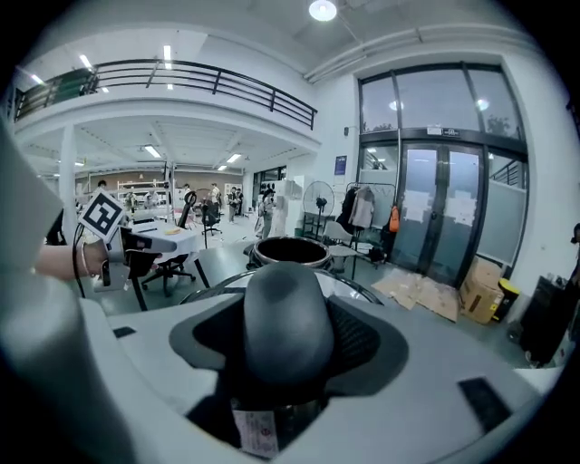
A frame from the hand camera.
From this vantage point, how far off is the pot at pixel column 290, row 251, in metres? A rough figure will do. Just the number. 0.5
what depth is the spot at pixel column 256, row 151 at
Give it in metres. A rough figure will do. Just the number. 4.3
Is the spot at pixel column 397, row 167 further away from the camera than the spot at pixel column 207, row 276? yep
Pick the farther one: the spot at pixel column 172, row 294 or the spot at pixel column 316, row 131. spot at pixel column 316, row 131
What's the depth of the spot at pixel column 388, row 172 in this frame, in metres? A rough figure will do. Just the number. 2.3
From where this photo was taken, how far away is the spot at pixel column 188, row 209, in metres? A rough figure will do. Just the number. 1.3
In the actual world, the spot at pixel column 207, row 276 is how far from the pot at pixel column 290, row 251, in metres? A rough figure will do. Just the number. 1.7
